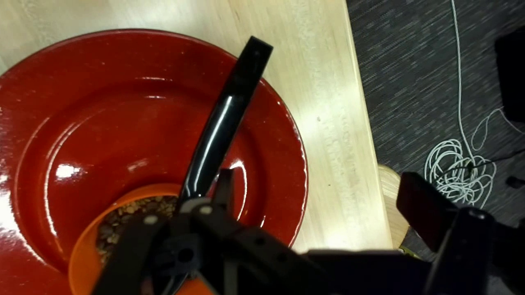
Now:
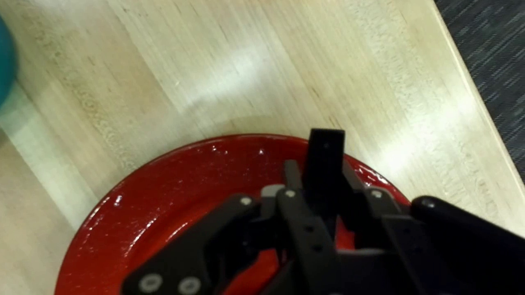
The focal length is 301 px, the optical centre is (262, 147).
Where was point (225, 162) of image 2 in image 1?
[149, 54]
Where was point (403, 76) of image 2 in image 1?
[306, 22]
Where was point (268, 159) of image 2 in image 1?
[188, 60]
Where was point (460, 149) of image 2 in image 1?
[334, 89]
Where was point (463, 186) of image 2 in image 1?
[331, 118]
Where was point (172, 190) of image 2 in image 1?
[95, 70]
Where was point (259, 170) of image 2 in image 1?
[179, 68]
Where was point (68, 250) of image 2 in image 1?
out of view
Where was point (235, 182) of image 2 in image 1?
[156, 76]
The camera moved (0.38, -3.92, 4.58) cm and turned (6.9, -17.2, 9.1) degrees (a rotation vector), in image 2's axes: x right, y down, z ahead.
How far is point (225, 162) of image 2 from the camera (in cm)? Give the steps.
Match in image 1: (149, 54)
Lens distortion: small
Corrected for the turn = (149, 54) rotated by (-6.9, 17.2, -9.1) degrees = (236, 108)
Disparity in y = 108 - 162 = -54 px
Pixels from centre = 108 - 147 = -39 px
Depth = (focal length * move down - pixels from centre * move ahead) / disparity = (301 * (-3.92) - (-39) * 4.58) / (-54) = (-1179.92 - (-178.62)) / (-54) = -1001.3 / (-54) = 18.5 cm
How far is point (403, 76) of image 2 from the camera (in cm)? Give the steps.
Match in image 1: (306, 22)
Lens distortion: small
Corrected for the turn = (306, 22) rotated by (-6.9, 17.2, -9.1) degrees = (382, 42)
Disparity in y = 42 - 76 = -34 px
Pixels from centre = 42 - 147 = -105 px
Depth = (focal length * move down - pixels from centre * move ahead) / disparity = (301 * (-3.92) - (-105) * 4.58) / (-34) = (-1179.92 - (-480.9)) / (-34) = -699.02 / (-34) = 20.6 cm
